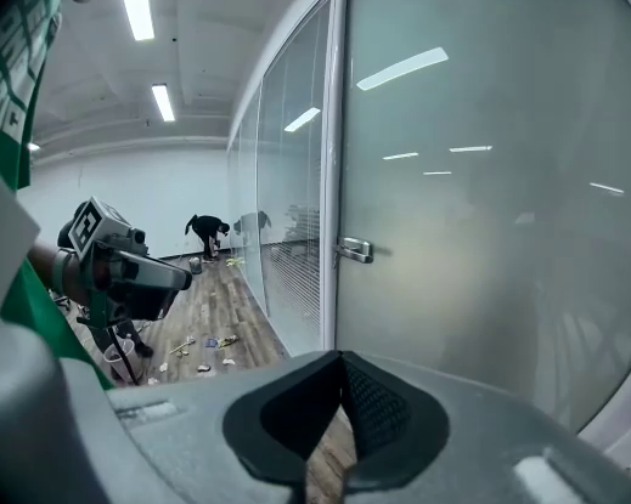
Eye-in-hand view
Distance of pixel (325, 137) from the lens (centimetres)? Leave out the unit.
62.5
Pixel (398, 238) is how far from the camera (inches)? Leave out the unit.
18.3
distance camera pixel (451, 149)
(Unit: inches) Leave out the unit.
11.9
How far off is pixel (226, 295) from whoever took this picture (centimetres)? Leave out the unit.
244.4
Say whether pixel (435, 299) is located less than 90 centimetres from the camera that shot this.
yes
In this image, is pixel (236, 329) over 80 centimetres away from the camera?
yes
